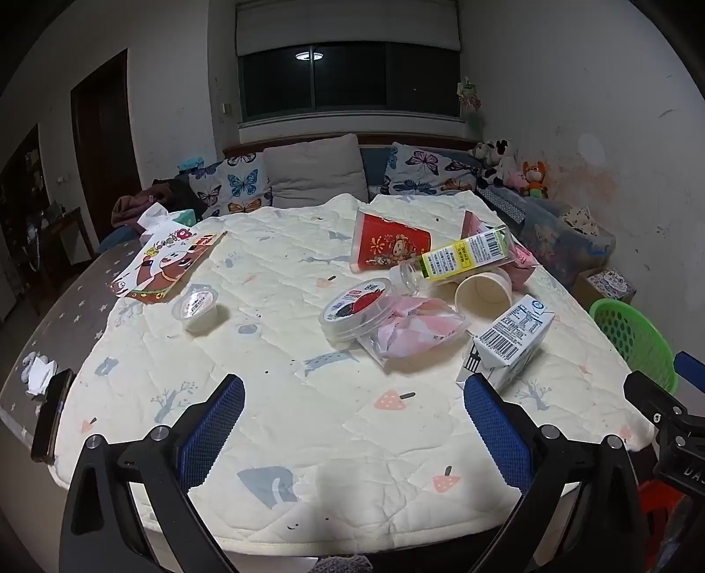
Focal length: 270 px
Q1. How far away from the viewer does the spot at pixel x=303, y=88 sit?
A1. 75.2 inches

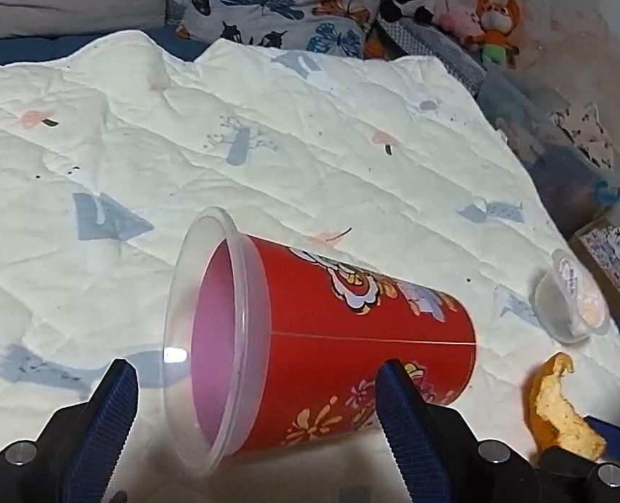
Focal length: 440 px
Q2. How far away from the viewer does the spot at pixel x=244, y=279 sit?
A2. 4.8 inches

